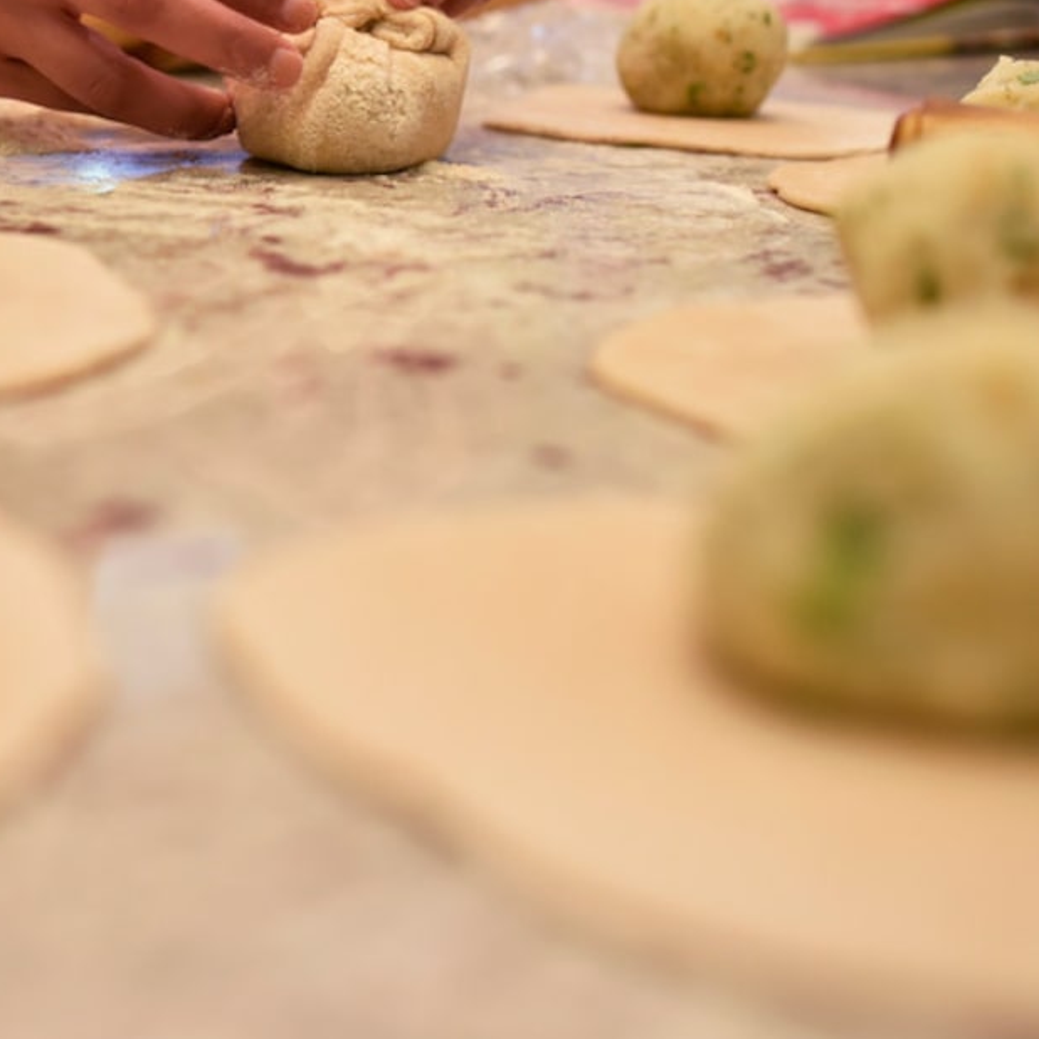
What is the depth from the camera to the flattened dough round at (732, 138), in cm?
71.9
